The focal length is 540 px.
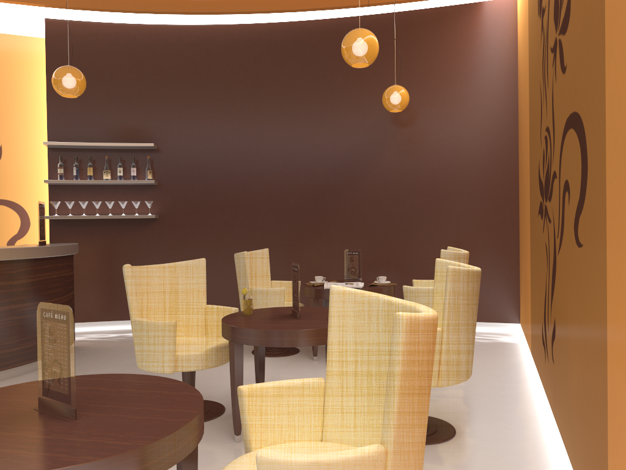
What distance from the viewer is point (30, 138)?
716 cm

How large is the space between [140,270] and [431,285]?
303 cm

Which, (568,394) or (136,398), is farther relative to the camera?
(568,394)

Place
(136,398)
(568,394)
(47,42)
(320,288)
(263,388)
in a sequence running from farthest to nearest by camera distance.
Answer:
1. (47,42)
2. (320,288)
3. (568,394)
4. (263,388)
5. (136,398)

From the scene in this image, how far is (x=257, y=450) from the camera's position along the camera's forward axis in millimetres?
1885

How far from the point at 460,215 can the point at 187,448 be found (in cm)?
530

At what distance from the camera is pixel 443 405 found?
12.2 ft

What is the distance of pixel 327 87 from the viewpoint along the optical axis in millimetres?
6703

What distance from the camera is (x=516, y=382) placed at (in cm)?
424

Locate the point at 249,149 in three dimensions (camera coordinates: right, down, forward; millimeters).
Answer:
(-805, -1083, 6833)

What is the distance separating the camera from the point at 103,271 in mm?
6729

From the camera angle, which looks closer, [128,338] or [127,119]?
[128,338]

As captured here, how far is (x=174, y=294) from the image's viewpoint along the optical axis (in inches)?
155

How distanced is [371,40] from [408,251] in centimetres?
300

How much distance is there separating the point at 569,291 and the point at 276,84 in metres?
5.03

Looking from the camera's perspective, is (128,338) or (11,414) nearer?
(11,414)

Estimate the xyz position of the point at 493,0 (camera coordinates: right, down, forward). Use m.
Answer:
(2.07, -2.67, 6.20)

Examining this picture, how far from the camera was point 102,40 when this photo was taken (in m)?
6.70

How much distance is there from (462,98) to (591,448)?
4.94m

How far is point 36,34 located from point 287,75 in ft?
11.5

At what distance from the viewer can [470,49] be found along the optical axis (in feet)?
20.6

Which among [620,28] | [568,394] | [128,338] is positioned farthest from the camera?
[128,338]

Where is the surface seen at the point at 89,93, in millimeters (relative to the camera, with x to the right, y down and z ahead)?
(-2751, -1742, 6674)
